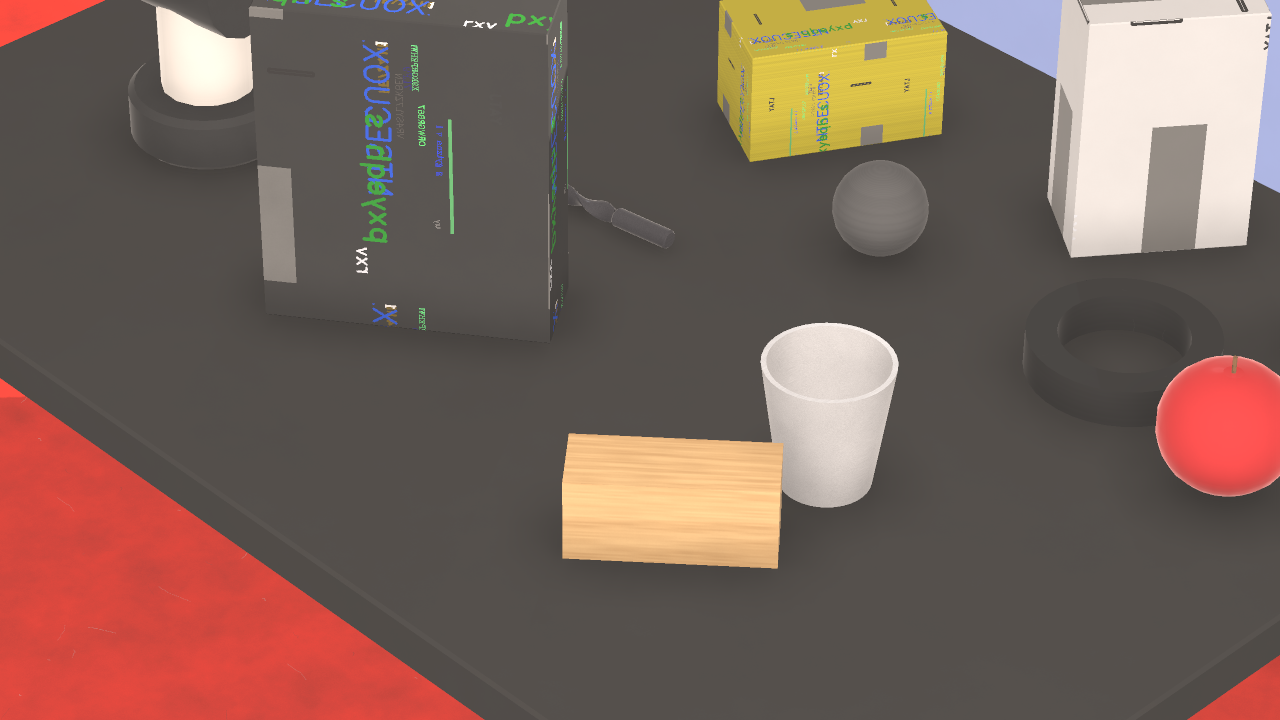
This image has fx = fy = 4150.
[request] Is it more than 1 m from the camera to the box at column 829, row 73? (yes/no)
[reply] Yes
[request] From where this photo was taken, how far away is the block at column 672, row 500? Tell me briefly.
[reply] The camera is 2.19 m from the block at column 672, row 500.
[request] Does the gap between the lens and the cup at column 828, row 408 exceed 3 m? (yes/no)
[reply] No
